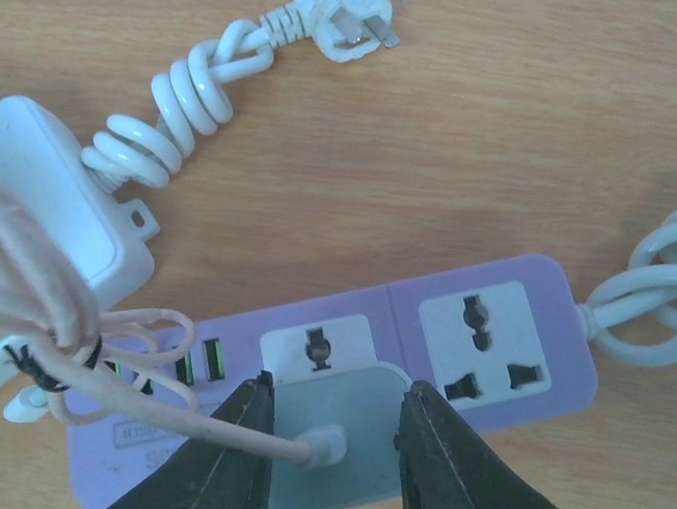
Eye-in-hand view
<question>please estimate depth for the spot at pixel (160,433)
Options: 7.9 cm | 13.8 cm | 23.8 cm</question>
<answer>13.8 cm</answer>
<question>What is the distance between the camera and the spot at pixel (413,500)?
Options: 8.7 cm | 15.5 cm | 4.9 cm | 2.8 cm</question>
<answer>8.7 cm</answer>
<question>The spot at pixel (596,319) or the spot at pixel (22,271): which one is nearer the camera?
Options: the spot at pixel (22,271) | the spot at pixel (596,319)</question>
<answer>the spot at pixel (22,271)</answer>
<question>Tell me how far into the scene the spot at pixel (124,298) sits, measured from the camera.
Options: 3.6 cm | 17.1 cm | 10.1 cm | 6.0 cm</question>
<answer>17.1 cm</answer>
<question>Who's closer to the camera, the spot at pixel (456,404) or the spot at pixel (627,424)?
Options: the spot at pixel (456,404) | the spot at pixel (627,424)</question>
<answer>the spot at pixel (456,404)</answer>
